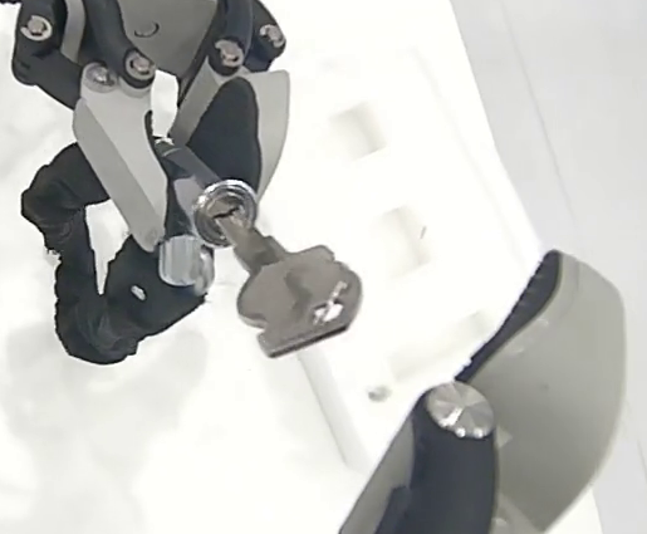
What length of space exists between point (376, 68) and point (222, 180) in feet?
1.294

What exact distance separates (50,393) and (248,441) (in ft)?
0.494

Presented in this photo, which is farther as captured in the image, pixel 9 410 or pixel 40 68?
pixel 9 410

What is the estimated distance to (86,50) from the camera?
0.169m

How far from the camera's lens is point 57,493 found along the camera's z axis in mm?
393

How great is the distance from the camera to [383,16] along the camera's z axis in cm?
54.6

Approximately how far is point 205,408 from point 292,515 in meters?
0.103

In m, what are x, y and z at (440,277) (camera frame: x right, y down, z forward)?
(0.087, 0.007, 0.512)

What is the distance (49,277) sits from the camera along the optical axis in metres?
0.405

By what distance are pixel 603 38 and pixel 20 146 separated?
59.40 inches

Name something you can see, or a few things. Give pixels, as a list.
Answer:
- silver key [299,294]

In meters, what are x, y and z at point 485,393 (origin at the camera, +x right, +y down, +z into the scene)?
(0.021, 0.017, 0.091)

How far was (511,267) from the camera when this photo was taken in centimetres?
53.8

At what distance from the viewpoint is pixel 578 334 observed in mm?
95

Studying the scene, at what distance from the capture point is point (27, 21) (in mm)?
161

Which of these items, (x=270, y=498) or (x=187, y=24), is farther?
(x=270, y=498)

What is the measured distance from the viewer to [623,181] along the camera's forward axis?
150.9 cm
